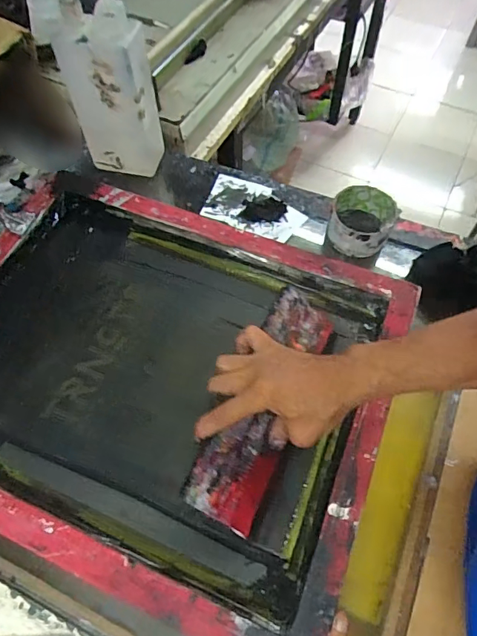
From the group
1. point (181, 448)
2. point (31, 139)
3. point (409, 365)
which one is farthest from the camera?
point (31, 139)

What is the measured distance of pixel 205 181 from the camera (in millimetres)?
642

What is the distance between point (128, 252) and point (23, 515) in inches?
12.69

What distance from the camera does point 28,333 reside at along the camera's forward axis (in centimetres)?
51.8

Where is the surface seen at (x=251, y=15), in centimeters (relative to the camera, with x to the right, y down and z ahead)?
(2.4, -56.6, 82.7)

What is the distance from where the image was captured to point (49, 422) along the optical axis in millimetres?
475

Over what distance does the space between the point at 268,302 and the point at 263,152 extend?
1.01 m

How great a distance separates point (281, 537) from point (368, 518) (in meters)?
0.12

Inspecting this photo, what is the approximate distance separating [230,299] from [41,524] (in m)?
0.31

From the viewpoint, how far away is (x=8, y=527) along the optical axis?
39.9cm

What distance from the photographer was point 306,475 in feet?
1.49

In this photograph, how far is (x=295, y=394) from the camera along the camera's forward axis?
39.2 centimetres

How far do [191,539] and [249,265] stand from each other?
12.41 inches

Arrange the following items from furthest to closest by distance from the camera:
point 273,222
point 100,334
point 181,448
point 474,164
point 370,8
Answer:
1. point 474,164
2. point 370,8
3. point 273,222
4. point 100,334
5. point 181,448

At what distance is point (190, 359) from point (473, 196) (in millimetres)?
1591

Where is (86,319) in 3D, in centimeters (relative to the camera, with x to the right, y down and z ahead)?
(-18.4, 0.2, 53.6)

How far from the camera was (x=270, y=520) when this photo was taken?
0.44 m

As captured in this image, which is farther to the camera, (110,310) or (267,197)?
(267,197)

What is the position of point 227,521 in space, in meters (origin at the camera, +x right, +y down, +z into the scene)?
(-0.010, 0.185, 0.408)

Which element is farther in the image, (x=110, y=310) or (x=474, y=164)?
(x=474, y=164)

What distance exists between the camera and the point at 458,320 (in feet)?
1.26

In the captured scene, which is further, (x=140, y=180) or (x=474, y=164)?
(x=474, y=164)

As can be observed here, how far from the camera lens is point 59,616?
0.40 metres
